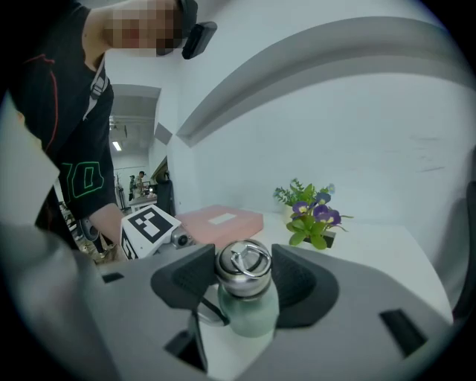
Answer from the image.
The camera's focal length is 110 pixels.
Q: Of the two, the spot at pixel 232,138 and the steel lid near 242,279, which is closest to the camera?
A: Closer: the steel lid near 242,279
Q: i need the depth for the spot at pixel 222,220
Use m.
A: Its depth is about 0.371 meters.
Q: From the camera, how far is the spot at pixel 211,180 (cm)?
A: Roughly 91.4 centimeters from the viewpoint.
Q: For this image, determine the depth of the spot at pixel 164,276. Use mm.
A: I'd estimate 48 millimeters.
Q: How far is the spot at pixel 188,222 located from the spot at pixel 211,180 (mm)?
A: About 576 millimeters, straight-line.
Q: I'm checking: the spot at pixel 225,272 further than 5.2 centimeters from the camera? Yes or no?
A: yes
